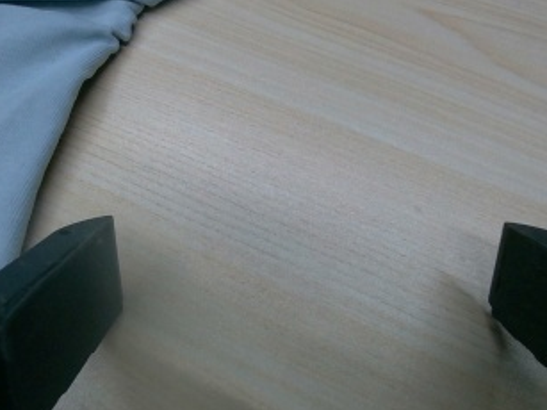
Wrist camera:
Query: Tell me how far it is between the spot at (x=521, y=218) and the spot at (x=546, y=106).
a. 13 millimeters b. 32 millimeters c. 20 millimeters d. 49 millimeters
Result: d
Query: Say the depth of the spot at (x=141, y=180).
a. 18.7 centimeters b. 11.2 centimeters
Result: b
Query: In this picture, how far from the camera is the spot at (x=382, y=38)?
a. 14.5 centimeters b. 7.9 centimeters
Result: a
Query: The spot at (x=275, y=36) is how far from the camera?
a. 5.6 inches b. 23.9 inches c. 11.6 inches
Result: a
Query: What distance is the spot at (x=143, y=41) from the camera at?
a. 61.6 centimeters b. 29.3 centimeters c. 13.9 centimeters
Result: c
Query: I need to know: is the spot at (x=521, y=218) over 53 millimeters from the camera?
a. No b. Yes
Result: b
